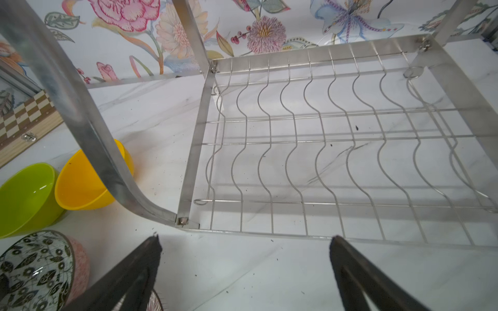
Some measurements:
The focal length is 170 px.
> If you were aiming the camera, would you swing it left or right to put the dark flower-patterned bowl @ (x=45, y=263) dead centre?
left
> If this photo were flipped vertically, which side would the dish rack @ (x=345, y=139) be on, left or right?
right
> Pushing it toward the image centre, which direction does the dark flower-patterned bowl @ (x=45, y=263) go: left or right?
right
